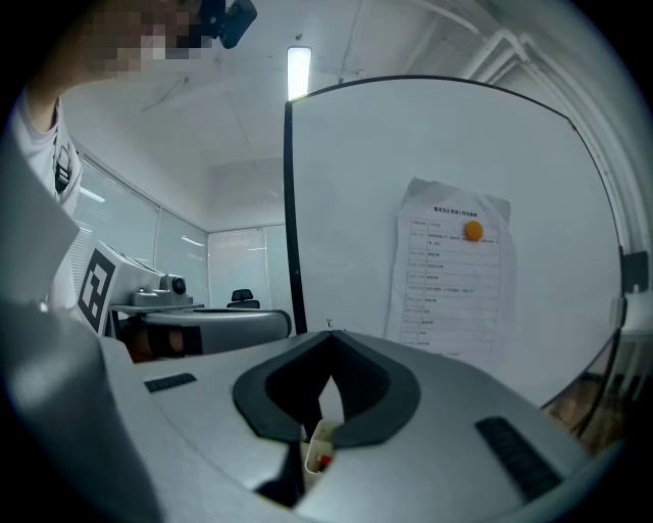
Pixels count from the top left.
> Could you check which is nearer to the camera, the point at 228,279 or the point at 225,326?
The point at 225,326.
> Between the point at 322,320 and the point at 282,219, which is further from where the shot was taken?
The point at 282,219.
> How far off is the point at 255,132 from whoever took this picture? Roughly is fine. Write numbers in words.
Two hundred five centimetres.
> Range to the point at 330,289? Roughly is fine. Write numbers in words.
Twenty-three centimetres.
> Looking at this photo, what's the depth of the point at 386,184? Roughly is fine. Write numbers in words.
Twenty-two centimetres.
